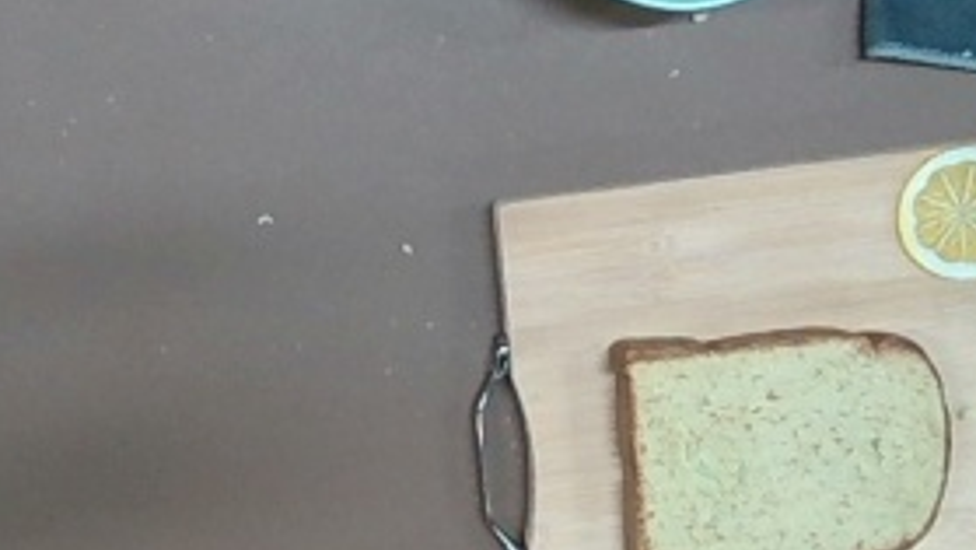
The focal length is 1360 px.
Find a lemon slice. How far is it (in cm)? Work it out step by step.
Pixel: (967, 204)
Endpoints: (965, 148), (965, 278)
Size in the image = 278 - 148 = 130 px
True size ~ 5.7 cm
Depth = focal length * true size / size in the image = 1360 * 5.7 / 130 = 59.6 cm
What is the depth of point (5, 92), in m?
0.585
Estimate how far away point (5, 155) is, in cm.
58.9
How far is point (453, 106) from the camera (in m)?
0.589
